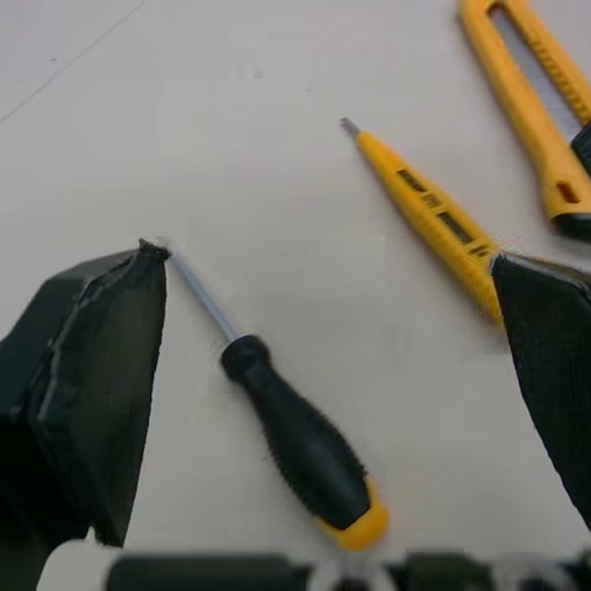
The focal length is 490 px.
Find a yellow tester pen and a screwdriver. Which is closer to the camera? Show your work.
Yellow tester pen: at (452, 234), depth ≈ 17.9 cm
Screwdriver: at (315, 461), depth ≈ 15.5 cm
Depths: 15.5 < 17.9
Closer: screwdriver
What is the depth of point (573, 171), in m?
0.177
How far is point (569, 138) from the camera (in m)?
0.192
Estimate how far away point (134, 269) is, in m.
0.081
